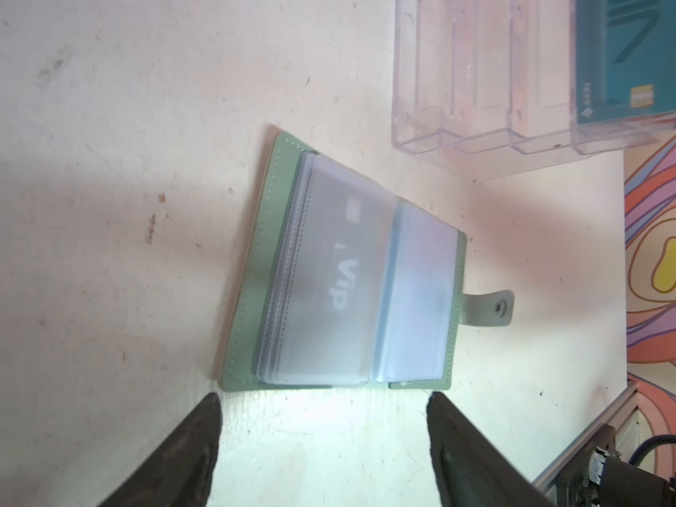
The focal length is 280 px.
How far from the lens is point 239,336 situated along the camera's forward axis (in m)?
0.12

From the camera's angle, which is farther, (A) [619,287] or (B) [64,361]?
(A) [619,287]

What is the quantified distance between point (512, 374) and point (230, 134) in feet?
0.97

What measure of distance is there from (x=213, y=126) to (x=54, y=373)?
0.318ft

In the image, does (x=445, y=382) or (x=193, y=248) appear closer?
(x=193, y=248)

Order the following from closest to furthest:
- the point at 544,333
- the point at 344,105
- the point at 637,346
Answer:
1. the point at 344,105
2. the point at 544,333
3. the point at 637,346

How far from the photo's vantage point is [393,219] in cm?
17.6

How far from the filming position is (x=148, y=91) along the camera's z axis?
10.0 cm

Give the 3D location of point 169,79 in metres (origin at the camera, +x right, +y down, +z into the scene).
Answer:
(-0.065, -0.062, 0.104)

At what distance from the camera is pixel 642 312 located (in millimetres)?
566

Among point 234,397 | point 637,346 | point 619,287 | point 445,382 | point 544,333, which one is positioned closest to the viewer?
point 234,397

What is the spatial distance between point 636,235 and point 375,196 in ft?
2.24

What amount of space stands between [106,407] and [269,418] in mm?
63

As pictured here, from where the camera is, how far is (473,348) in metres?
0.23

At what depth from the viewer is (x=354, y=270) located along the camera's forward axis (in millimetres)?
157

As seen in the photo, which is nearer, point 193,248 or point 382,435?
point 193,248

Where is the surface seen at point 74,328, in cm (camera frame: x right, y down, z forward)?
(-8.6, 2.3, 8.8)

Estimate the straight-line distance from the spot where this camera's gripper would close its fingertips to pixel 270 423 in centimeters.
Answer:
4.8

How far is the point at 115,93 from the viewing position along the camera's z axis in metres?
0.09

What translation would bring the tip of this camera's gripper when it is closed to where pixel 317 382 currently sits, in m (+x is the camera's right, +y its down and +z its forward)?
(-0.005, 0.011, 0.048)

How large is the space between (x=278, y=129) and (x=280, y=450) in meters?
0.14

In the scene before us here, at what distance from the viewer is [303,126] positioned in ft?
0.46

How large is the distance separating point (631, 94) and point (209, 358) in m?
0.25

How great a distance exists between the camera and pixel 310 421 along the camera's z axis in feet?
0.46

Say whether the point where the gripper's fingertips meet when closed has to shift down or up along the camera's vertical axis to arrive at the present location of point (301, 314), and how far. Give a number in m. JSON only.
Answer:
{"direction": "up", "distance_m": 0.022}

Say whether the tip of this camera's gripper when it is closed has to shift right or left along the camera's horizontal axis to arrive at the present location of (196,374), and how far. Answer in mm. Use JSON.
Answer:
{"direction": "left", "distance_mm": 51}

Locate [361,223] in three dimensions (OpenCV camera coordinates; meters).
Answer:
(0.013, -0.016, 0.161)
